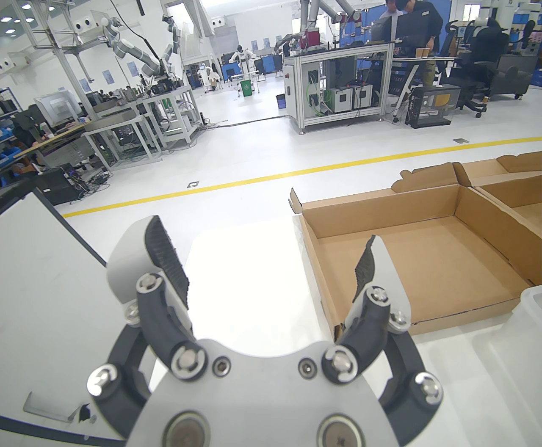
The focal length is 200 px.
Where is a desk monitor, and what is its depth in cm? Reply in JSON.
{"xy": [59, 106], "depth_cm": 278.8}
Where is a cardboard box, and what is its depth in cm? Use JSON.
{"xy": [463, 258], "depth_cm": 31.5}
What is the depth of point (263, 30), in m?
5.126
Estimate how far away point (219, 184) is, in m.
2.191
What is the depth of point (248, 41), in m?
5.342
